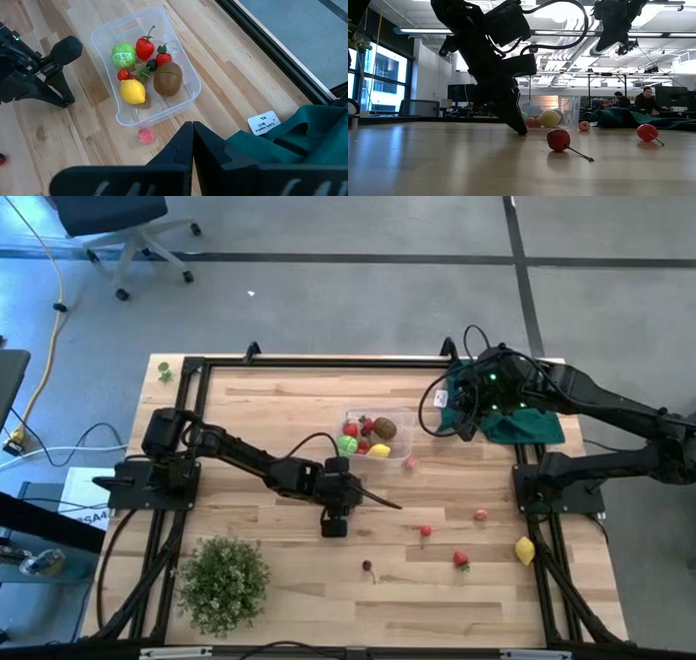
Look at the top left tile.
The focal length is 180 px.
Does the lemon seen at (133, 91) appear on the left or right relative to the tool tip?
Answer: left
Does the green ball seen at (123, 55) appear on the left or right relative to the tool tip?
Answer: left
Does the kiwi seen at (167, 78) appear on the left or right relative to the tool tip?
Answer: left
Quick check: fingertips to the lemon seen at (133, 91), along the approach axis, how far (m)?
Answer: 0.212 meters
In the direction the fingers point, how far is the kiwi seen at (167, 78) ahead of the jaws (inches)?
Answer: 8.4 inches
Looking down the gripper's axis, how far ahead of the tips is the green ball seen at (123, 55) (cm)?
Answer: 26.4 centimeters
